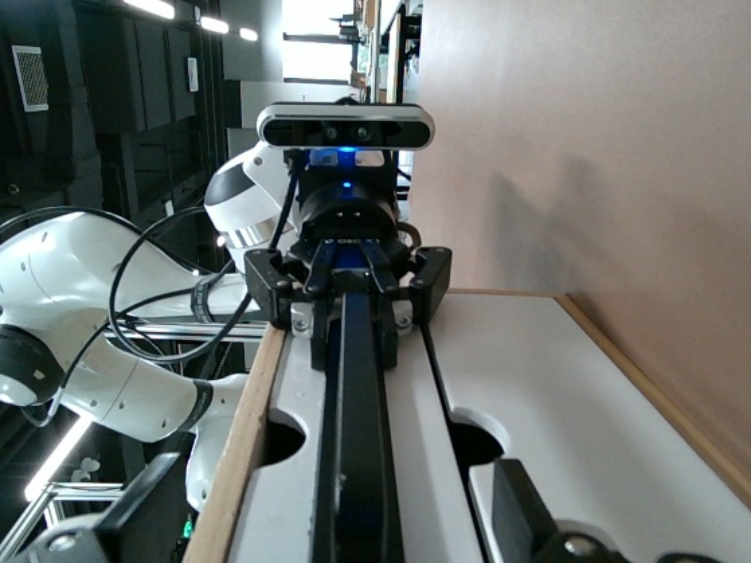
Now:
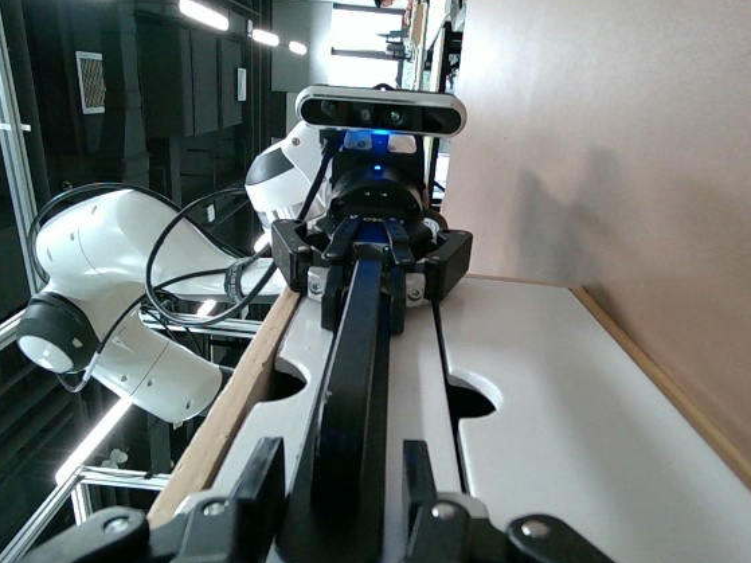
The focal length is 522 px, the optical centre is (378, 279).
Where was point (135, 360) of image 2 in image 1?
[103, 384]
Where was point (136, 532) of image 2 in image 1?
on the gripper
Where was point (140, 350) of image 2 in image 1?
[108, 372]
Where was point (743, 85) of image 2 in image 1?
[730, 107]
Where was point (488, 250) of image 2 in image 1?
[462, 254]
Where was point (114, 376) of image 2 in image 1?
[83, 402]
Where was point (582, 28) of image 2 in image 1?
[552, 30]
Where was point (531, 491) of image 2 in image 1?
hidden
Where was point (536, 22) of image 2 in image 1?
[501, 18]
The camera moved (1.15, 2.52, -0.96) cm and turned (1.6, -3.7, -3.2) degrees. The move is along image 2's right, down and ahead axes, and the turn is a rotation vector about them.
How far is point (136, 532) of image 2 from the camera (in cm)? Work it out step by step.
Match in image 1: it moves with the camera, so can't triangulate
Depth ~ 10.7 cm
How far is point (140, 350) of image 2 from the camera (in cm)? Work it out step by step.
Match in image 1: (108, 372)
Lens distortion: small
Corrected for the turn = (108, 372) rotated by (-1.6, 3.7, 3.2) degrees = (143, 370)
Shift in y = 370 - 350 = 20 px
Pixels from centre = 370 - 279 = 91 px
Depth = (focal length * move down - pixels from centre * move ahead) / shift = (522 * 2.52 - 91 * (-0.96)) / 20 = (1315.44 - (-87.36)) / 20 = 1402.8 / 20 = 70.1 cm
